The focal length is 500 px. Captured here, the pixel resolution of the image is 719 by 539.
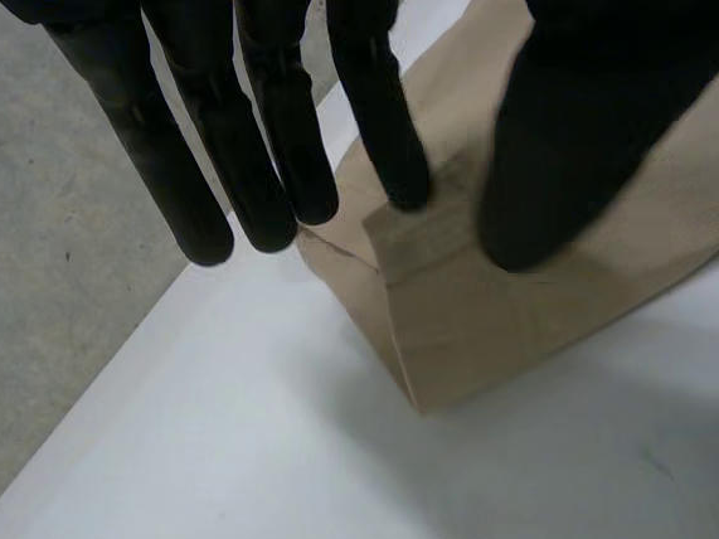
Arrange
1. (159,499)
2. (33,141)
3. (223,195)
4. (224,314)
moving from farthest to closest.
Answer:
(223,195)
(33,141)
(224,314)
(159,499)

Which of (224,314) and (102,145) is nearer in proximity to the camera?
(224,314)

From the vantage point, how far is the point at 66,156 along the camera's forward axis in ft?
1.60

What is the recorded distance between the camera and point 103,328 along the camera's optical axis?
20.46 inches

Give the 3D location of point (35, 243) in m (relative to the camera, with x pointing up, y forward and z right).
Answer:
(0.026, 0.482, -0.323)

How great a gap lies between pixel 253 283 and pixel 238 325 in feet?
0.13

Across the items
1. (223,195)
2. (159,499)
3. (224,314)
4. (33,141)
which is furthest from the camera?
(223,195)

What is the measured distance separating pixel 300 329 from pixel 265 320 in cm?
4.4

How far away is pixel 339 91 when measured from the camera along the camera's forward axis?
578 millimetres

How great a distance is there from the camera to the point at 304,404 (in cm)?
20.7

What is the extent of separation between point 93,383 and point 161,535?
0.35 metres

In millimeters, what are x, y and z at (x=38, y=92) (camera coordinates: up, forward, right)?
(173, 471, -314)

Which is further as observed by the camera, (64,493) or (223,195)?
(223,195)

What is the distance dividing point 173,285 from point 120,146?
0.16 metres

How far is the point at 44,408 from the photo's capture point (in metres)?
0.50

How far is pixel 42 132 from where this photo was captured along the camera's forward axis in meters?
0.48

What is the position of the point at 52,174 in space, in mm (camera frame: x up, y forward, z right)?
(95, 483, -308)

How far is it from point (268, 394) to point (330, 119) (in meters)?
0.35

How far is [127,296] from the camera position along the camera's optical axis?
529mm

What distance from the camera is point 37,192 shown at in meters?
0.48

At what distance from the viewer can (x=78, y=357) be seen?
51.0cm

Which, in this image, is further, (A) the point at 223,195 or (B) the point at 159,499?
(A) the point at 223,195

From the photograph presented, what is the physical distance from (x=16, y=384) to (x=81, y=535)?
0.925 ft
